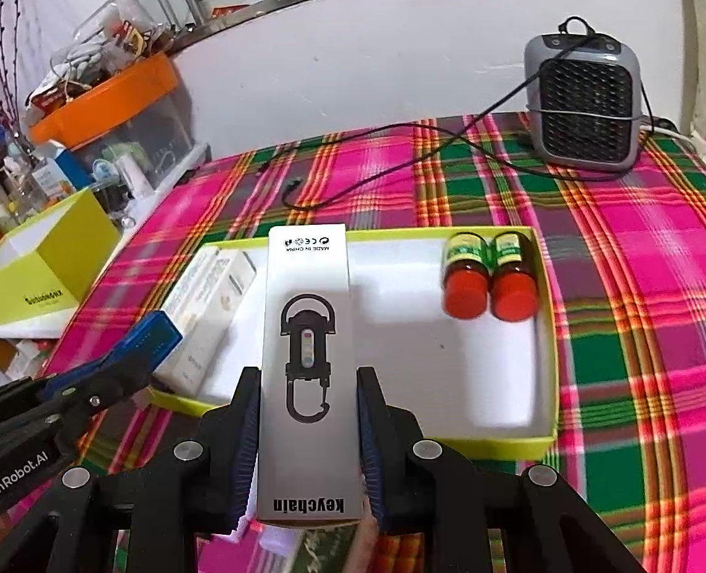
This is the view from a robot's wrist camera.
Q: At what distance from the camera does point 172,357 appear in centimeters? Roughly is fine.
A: 24
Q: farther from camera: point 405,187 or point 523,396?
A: point 405,187
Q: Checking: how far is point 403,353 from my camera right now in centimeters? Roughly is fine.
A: 24
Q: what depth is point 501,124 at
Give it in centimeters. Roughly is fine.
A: 43
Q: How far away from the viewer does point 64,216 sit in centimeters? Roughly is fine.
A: 38
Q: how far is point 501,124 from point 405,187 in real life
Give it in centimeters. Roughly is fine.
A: 18
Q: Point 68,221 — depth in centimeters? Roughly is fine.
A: 39
